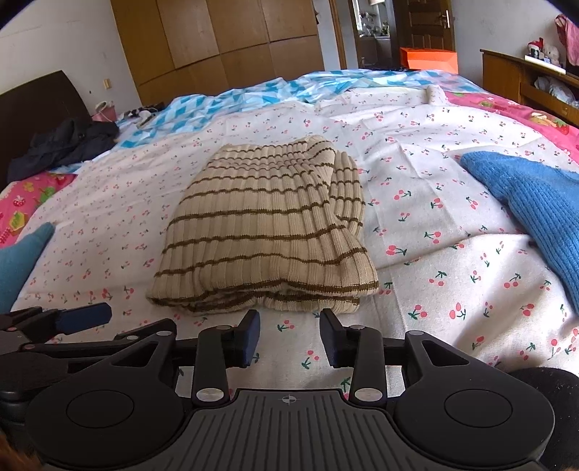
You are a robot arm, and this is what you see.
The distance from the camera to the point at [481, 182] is 255 mm.
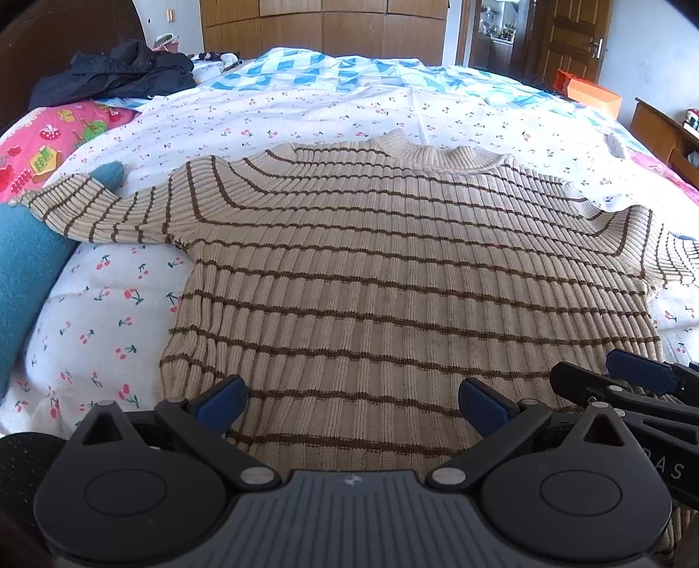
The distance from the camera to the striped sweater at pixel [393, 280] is 206 mm.
